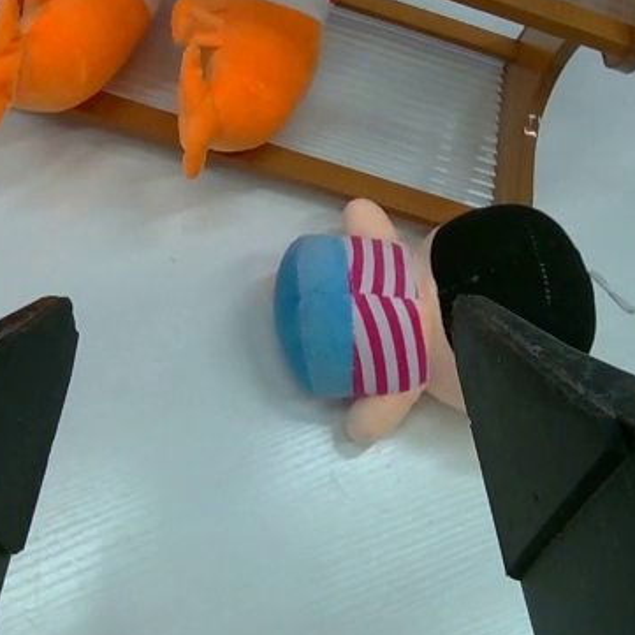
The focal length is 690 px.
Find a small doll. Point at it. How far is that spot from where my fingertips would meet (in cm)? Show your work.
Where the fingertips would meet: pixel (262, 306), depth ≈ 14.9 cm
Small doll: pixel (364, 301), depth ≈ 33.9 cm
Forward = object depth - fingertip depth = 33.9 - 14.9 = 19.0 cm
Right of the fingertips ≈ 4.3 cm
Down from the fingertips ≈ 1.8 cm
Straight-line distance = √(forward² + right² + down²) = √(19.0² + 4.3² + 1.8²) = 19.6 cm
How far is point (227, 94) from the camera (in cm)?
37.8
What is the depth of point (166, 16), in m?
0.482
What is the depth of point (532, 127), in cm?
45.6
